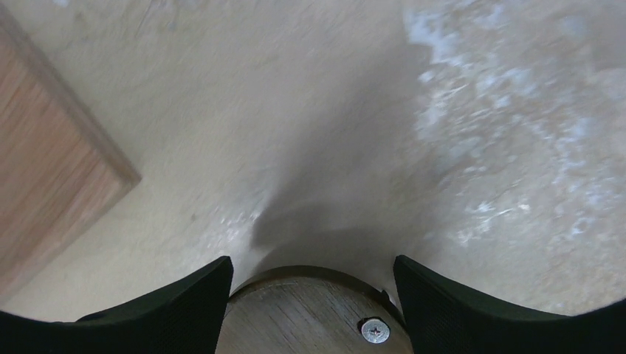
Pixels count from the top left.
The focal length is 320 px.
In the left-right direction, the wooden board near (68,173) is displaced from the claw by 12.4 centimetres left.
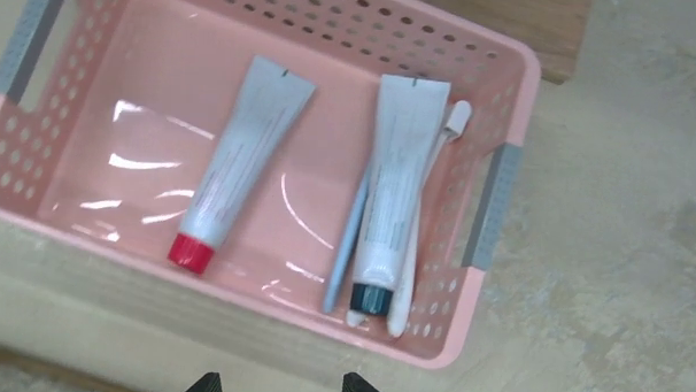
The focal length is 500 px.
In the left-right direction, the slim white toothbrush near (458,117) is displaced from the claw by 12.8 centimetres right.
